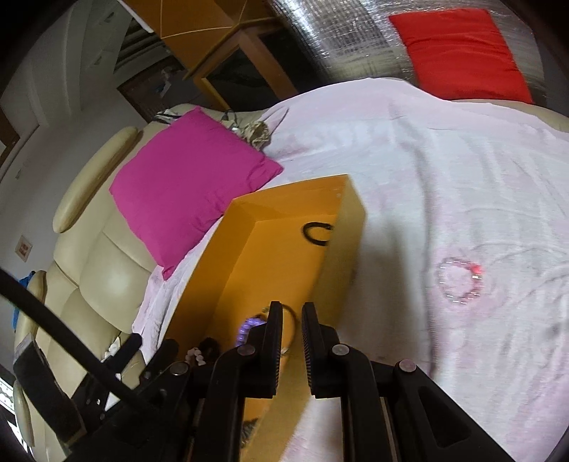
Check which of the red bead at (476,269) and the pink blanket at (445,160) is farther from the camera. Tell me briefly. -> I think the pink blanket.
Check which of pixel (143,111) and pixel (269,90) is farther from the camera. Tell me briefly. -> I think pixel (143,111).
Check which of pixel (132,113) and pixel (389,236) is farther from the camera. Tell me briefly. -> I think pixel (132,113).
